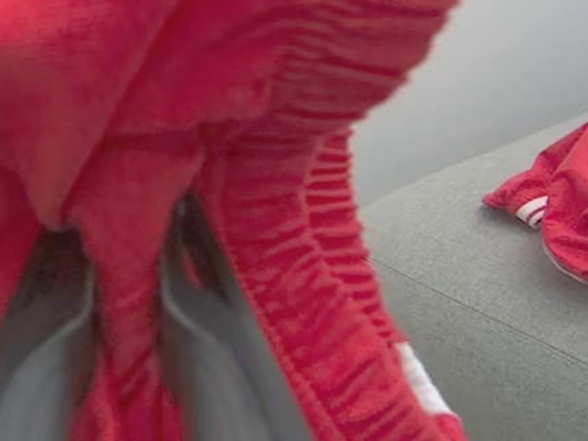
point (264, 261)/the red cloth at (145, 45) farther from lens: Point (264, 261)
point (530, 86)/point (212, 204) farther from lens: Point (530, 86)
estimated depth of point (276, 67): 3.3 inches
